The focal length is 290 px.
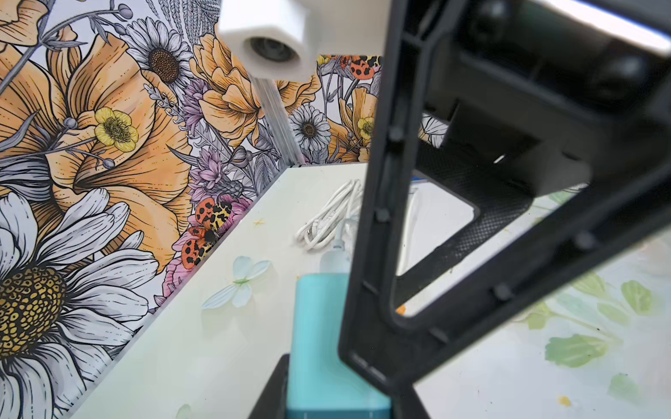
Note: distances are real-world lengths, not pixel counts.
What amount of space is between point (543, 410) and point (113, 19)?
27.71 inches

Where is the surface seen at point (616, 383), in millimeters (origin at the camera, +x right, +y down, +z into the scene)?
(236, 136, 238)

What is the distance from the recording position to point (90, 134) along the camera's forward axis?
1.408 feet

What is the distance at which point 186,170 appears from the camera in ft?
1.85

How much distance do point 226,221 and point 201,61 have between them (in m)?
0.31

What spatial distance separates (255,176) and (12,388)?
1.651 feet

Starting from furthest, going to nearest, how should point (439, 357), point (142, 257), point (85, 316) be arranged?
point (142, 257) > point (85, 316) > point (439, 357)

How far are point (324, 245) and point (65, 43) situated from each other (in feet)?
1.46

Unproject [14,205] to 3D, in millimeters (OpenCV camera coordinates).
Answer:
(-395, -4, 364)

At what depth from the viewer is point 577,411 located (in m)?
0.23

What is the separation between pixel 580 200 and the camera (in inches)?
1.94

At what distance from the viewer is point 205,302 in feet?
1.53

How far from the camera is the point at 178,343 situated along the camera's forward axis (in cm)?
42.3

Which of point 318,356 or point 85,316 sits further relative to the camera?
point 85,316

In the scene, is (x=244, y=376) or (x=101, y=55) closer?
(x=244, y=376)

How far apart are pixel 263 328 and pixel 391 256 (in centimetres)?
38.2

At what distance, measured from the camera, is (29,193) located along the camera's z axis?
0.38 m

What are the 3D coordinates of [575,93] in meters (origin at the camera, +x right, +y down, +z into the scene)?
(0.042, -0.019, 0.050)

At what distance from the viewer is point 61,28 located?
0.40 m

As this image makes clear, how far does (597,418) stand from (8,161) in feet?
2.14

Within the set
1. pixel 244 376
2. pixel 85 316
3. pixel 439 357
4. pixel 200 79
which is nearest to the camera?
pixel 439 357

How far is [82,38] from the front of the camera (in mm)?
417

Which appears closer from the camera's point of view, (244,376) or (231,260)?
(244,376)
